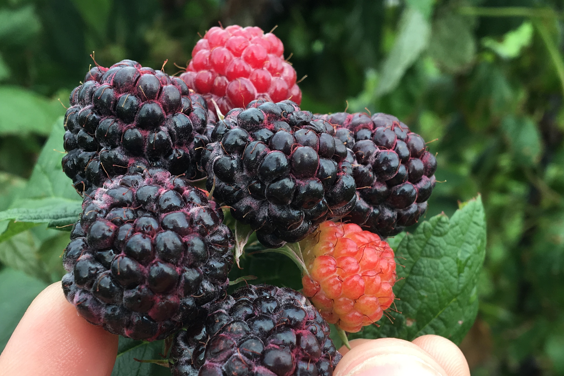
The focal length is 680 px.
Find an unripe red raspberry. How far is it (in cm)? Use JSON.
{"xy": [241, 68], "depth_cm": 8.6}
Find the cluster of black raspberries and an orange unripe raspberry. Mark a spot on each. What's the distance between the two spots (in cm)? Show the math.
Cluster of black raspberries: pixel (190, 241), depth ≈ 7.3 cm
Orange unripe raspberry: pixel (348, 275), depth ≈ 8.1 cm
Gap across the image ≈ 1.8 cm
Depth gap = 8.1 − 7.3 = 0.8 cm
Total distance = √(gap across the image² + depth gap²) = √(1.8² + 0.8²) = 2.0 cm
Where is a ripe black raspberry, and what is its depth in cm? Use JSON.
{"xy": [253, 371], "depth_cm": 7.4}
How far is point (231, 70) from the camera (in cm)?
8.7
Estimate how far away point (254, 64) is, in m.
0.087
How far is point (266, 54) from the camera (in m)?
0.087
